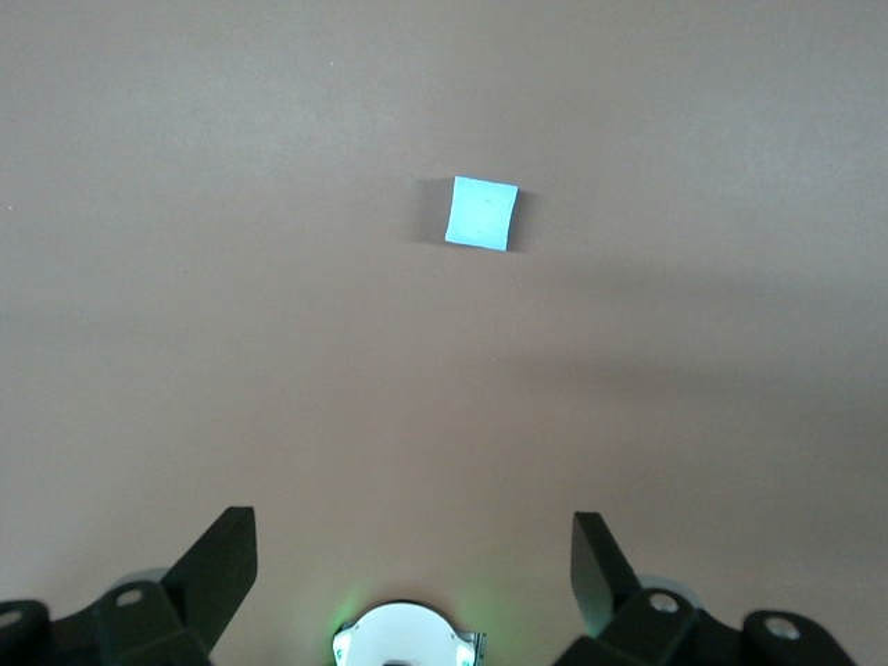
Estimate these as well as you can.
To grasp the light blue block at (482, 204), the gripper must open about 6 centimeters.
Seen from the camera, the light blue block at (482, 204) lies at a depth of 51 centimeters.
